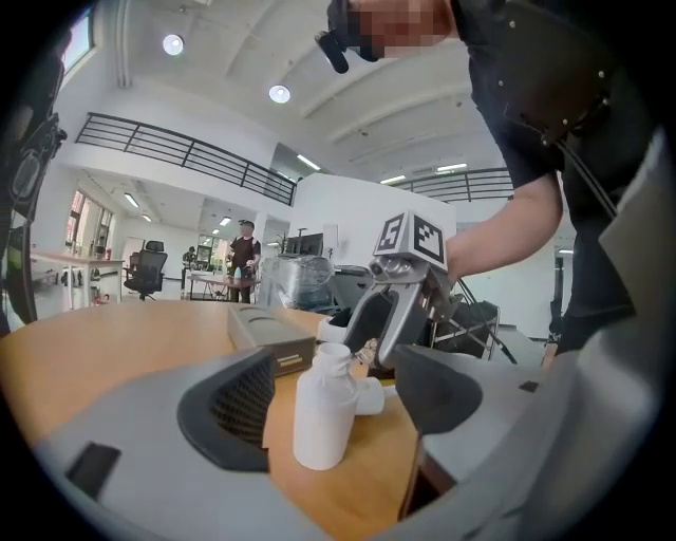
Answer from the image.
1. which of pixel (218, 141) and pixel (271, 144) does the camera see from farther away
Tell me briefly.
Pixel (271, 144), by depth.
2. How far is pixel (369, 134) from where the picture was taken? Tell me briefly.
Estimated at 6.2 metres.
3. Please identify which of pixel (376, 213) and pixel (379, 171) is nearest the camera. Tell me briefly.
The nearer one is pixel (376, 213).
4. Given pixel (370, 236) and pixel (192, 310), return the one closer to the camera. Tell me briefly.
Pixel (192, 310) is closest.
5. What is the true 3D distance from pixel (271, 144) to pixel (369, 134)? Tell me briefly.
Just about 4.4 metres.
